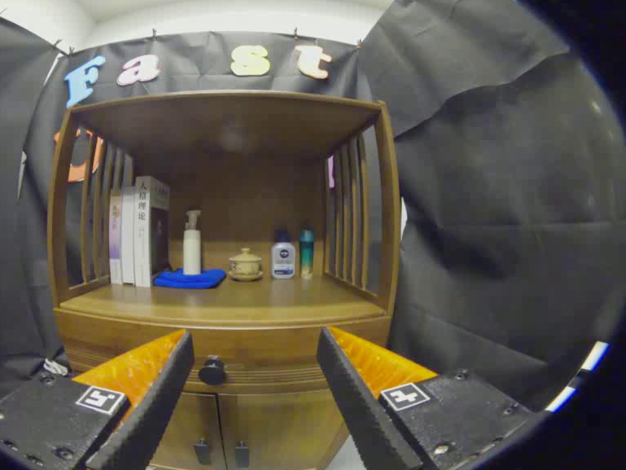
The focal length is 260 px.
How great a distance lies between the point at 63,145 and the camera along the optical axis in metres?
0.250

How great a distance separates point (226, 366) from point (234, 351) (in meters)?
0.032

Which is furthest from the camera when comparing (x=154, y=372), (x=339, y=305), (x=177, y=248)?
(x=177, y=248)

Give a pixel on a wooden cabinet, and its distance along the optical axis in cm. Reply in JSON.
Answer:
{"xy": [225, 315], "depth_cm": 36.1}

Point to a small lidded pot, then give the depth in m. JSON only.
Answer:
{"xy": [246, 265], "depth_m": 0.615}

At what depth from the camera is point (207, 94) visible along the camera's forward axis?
0.329 m

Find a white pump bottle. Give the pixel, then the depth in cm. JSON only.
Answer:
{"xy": [191, 243], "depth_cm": 59.7}

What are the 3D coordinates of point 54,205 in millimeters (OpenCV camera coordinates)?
(-387, -50, 250)

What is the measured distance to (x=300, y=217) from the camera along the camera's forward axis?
0.732 meters

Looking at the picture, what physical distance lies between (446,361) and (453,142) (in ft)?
2.696

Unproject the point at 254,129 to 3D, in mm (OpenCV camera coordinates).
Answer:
(-112, -249, 491)

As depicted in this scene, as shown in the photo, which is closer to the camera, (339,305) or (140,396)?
(140,396)

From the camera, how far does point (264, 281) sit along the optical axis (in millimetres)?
621

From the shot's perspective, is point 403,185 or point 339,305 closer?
point 339,305

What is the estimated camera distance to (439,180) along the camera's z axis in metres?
0.839

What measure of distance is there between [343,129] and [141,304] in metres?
0.540

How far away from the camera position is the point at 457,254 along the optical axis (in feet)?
2.556

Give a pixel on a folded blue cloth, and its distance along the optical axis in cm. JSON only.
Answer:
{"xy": [189, 279], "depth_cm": 50.6}

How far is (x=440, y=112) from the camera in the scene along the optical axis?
0.760 metres

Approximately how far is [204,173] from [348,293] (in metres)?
0.512

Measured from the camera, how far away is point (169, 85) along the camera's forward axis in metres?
0.949

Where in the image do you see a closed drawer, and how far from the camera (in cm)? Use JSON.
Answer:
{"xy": [248, 376], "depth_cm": 32.5}
